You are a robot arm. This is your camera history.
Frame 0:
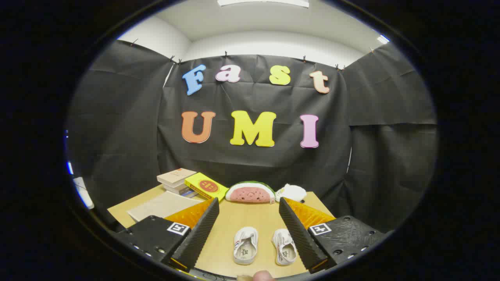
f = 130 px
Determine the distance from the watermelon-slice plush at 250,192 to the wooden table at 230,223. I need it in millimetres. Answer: The distance is about 242 millimetres.
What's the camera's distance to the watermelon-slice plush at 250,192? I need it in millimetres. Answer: Roughly 665 millimetres from the viewpoint.
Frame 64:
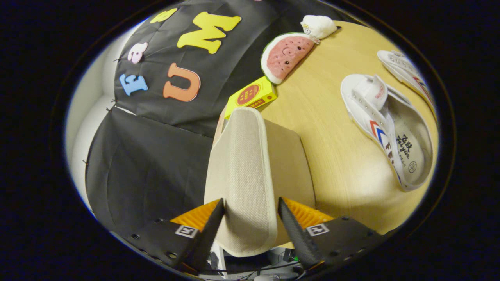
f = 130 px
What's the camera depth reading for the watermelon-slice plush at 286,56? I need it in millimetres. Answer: The camera is 342 millimetres from the watermelon-slice plush at 286,56.
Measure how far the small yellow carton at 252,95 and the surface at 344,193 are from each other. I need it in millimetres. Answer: Looks like 508 millimetres.
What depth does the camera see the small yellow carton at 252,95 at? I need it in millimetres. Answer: Roughly 505 millimetres from the viewpoint.
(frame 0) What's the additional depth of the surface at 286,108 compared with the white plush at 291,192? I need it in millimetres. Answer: Roughly 315 millimetres.
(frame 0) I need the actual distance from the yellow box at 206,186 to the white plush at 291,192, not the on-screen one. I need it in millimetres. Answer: About 514 millimetres apart.
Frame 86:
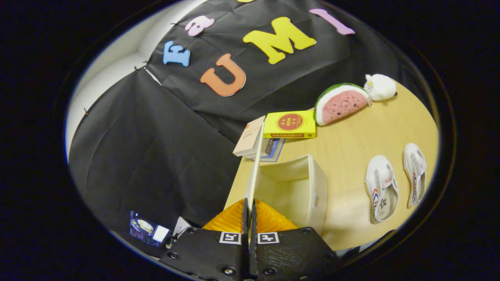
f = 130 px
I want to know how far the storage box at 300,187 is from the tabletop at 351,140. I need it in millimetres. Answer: I get 289 millimetres.
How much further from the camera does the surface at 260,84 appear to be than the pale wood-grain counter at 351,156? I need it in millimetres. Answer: My estimate is 388 millimetres.
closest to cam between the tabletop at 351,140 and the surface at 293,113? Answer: Going with the tabletop at 351,140.
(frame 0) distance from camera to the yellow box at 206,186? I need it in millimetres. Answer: I'd estimate 693 millimetres.
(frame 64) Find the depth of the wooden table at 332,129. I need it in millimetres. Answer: Estimated at 226 millimetres.
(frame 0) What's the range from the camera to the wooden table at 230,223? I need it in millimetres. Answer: The depth is 465 millimetres.
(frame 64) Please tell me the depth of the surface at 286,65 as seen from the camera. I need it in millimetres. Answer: About 373 millimetres from the camera.
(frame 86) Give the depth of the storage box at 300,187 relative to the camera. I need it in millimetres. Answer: That's 396 millimetres.
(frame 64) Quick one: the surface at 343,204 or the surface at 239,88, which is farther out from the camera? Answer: The surface at 239,88, it's more distant.
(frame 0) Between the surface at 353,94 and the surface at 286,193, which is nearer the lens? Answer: The nearer one is the surface at 286,193.
